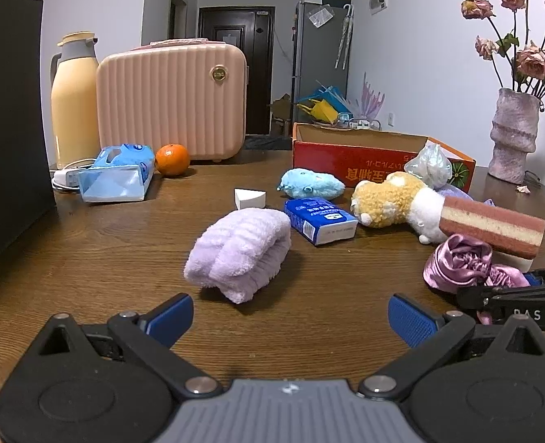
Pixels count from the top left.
Of the surface at x=240, y=255 and the surface at x=398, y=378, the shallower in depth is the surface at x=398, y=378.
The additional distance from the camera to the surface at x=236, y=310, beyond the surface at x=346, y=357, is 42 mm.
The surface at x=234, y=126 is at a depth of 559 mm.
From where the picture was taken, the surface at x=278, y=94 is about 4579 mm away.
Seen from the camera, the surface at x=234, y=20 lies at a depth of 3987 mm.
